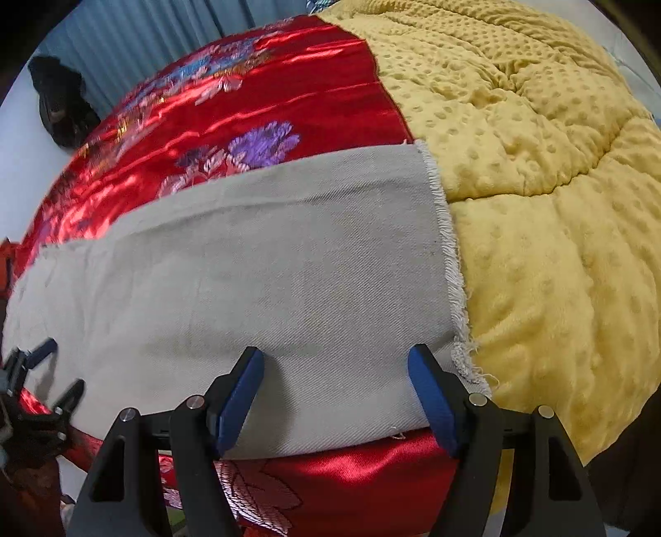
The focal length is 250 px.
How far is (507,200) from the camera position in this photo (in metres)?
0.142

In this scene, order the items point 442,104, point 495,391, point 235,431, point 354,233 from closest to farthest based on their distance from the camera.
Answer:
point 235,431
point 495,391
point 354,233
point 442,104

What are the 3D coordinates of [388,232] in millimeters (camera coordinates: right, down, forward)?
(28, -26, 127)

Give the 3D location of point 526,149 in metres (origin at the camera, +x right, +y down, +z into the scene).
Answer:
(0.171, -0.119, 0.153)

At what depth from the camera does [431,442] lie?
9.1cm

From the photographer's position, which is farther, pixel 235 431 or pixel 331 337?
pixel 331 337

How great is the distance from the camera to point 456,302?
109 millimetres

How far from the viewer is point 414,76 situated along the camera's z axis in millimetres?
246

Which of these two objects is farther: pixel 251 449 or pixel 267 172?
pixel 267 172

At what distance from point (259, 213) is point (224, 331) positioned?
71mm

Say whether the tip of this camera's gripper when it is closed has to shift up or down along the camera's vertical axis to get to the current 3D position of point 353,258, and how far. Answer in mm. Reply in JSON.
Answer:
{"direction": "up", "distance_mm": 49}

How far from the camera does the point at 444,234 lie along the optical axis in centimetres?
12.4

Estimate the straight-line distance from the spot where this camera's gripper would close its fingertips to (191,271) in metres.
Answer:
0.098

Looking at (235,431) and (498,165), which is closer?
(235,431)

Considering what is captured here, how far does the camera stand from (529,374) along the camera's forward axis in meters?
0.094

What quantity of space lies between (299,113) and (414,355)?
24.6cm

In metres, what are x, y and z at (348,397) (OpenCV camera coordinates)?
(0.006, 0.050, 0.103)

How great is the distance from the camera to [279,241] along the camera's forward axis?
13.4 centimetres

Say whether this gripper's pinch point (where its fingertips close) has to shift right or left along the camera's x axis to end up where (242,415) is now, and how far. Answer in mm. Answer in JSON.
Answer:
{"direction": "left", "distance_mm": 34}

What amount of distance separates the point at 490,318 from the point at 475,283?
0.021 m

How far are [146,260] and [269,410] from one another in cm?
13.5

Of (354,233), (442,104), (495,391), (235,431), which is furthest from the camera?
(442,104)

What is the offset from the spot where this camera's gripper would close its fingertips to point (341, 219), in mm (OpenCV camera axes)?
(3, -70, 3)

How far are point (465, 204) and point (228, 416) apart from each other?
171 mm

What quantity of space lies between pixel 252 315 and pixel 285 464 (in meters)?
0.076

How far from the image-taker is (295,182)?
0.147 metres

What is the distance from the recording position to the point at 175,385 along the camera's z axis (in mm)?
111
